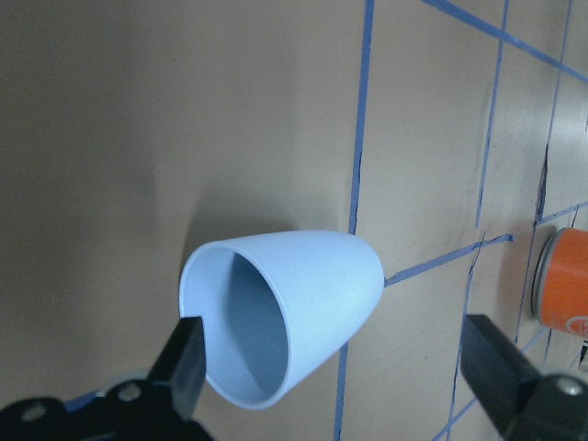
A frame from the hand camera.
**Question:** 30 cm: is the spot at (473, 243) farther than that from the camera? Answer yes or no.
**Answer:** Yes.

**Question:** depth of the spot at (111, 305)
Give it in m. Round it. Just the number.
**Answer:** 0.20

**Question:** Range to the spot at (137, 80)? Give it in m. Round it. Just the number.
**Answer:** 0.19

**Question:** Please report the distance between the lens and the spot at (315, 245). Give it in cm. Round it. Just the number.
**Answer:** 22

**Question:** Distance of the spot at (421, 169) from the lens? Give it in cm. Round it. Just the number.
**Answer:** 39

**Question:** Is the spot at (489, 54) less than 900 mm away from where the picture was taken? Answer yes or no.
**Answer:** Yes.

